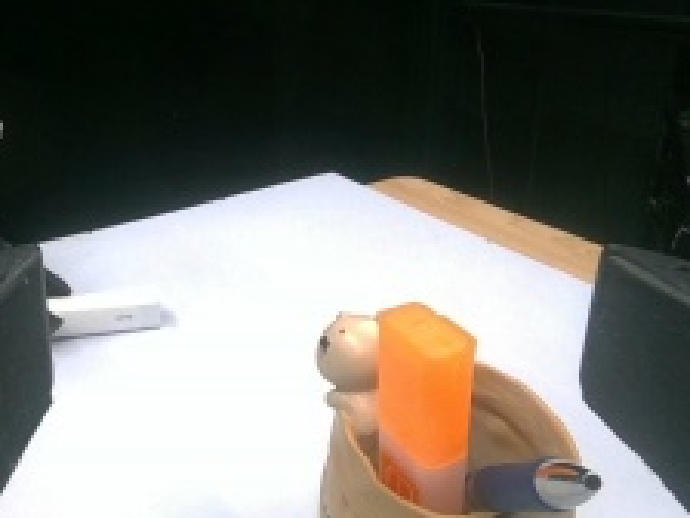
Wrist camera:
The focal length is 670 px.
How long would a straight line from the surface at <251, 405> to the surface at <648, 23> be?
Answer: 111.8 centimetres
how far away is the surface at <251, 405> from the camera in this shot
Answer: 34.0 centimetres
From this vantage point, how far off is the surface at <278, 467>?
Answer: 30.0 centimetres
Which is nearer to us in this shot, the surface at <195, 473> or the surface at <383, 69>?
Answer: The surface at <195, 473>
